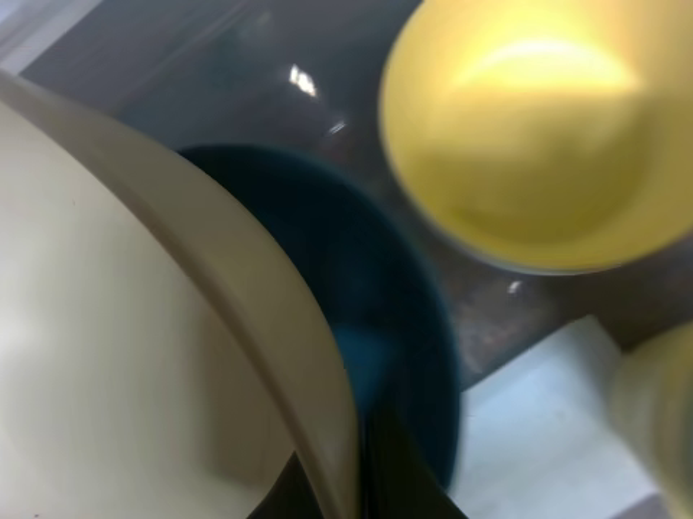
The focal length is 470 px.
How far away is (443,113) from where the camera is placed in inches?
7.91

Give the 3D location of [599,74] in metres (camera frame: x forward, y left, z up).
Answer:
(0.189, -0.103, 0.076)

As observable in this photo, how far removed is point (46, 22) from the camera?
300 mm

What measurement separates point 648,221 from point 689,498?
95 mm

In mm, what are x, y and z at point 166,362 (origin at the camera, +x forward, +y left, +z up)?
(122, 47, -27)

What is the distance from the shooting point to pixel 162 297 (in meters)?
0.118

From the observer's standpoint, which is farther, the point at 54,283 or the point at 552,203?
the point at 552,203

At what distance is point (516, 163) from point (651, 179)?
0.167 feet

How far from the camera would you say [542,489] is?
7.68 inches

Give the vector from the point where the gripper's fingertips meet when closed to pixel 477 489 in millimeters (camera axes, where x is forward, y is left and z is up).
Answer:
(106, -57, -66)

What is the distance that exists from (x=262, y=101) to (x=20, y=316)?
17.4cm

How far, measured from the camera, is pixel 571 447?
0.641 feet

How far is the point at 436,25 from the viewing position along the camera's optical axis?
0.571ft

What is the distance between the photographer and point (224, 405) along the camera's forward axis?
0.399ft

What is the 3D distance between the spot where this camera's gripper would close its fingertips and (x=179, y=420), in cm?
5.4

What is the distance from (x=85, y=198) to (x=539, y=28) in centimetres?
17.3

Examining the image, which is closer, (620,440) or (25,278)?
(25,278)

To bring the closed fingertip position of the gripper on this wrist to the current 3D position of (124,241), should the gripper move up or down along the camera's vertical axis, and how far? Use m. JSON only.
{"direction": "up", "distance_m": 0.038}

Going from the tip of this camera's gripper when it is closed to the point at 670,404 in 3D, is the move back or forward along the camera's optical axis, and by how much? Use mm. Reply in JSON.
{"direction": "forward", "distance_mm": 21}

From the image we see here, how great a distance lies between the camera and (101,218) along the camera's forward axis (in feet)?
0.373

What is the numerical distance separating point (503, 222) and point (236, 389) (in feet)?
0.425

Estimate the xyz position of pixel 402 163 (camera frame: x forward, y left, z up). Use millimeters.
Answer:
(167, -20, 34)

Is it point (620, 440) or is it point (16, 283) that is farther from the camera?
point (620, 440)

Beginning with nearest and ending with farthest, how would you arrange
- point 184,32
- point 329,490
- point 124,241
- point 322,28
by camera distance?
point 329,490, point 124,241, point 322,28, point 184,32

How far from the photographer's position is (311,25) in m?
0.261

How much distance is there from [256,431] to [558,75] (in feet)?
0.591

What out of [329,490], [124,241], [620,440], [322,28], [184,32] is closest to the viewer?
[329,490]
